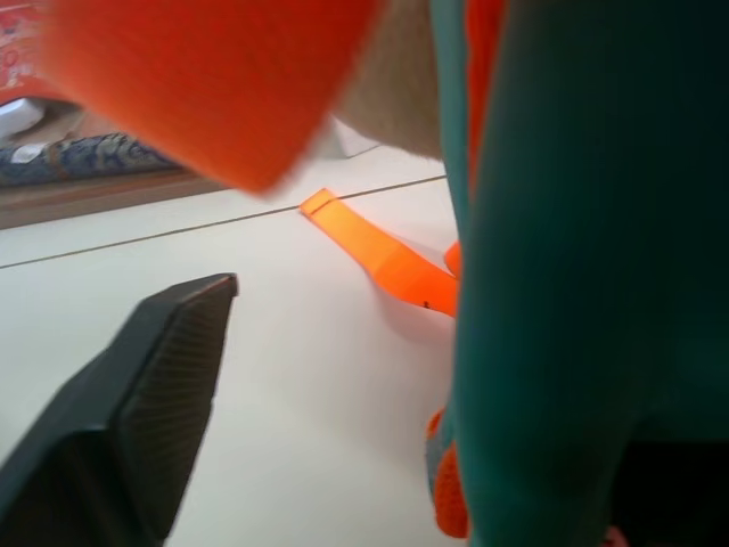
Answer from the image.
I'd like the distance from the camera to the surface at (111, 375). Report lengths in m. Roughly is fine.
about 0.06 meters
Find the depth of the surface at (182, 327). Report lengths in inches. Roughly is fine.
about 3 inches
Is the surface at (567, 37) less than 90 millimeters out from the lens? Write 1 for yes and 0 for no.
1
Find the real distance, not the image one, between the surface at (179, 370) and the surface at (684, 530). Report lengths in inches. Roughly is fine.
about 3 inches
